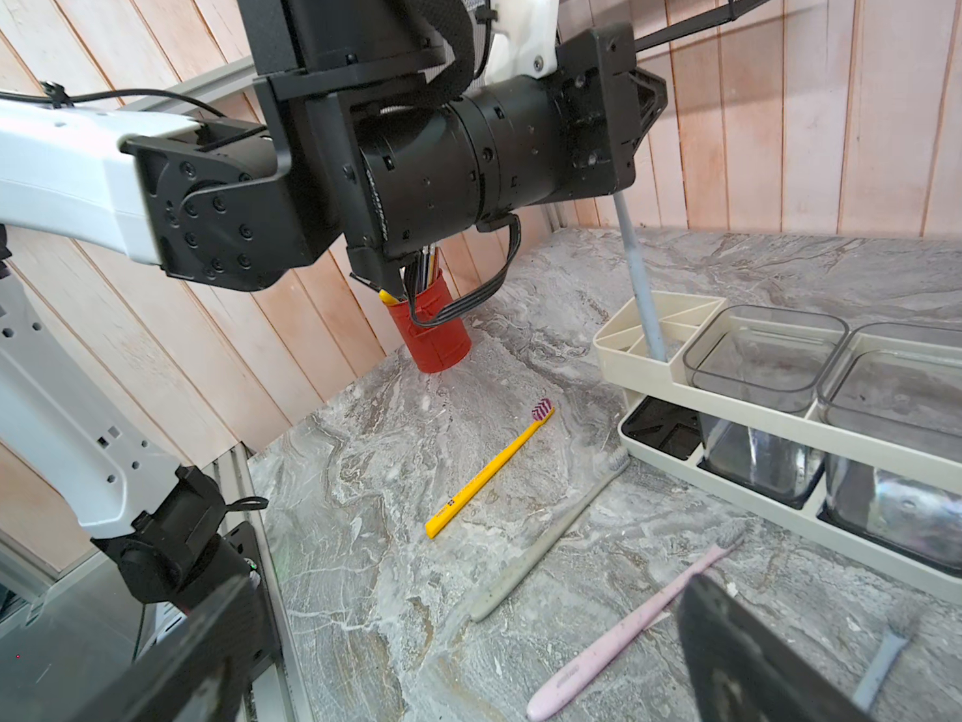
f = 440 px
### Question for the scene: gripper goes 2 in ahead in its facing direction — is the pink brush at (572,678) still beyond it? Reply YES or NO.
YES

### You're looking through the wrist camera. How would you move to aim straight at the pink brush at (572,678) (inches)? Use a full sentence.
Relative to where the gripper currently aims, the pink brush at (572,678) lies 2.5 in right and 8.2 in down.

### Does the grey brush at (516,572) lie left or right of the jaws? Use a full sentence.
Aligning the TCP with the grey brush at (516,572) requires a shift to the right.

### Forward gap along the gripper's pointing direction between gripper tips and the grey brush at (516,572) (inches)? Use a full sentence.
Looking down the gripper's axis, the fingertips are behind the grey brush at (516,572) by 7.0 in.

